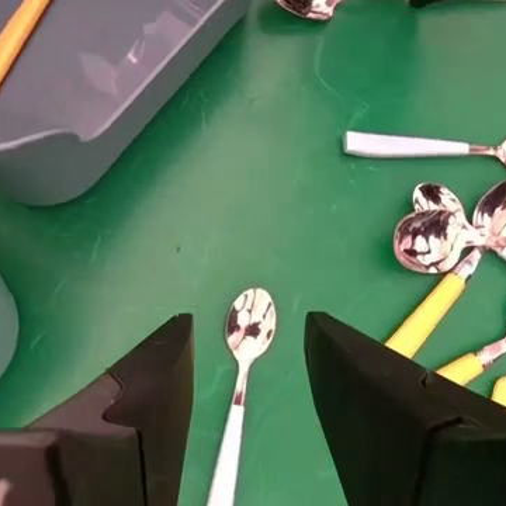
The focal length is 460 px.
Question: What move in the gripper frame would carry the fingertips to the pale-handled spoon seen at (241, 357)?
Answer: 1.1 centimeters to the right; 9.4 centimeters down; 13.9 centimeters forward

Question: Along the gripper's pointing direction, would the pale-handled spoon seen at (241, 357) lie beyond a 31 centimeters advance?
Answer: no

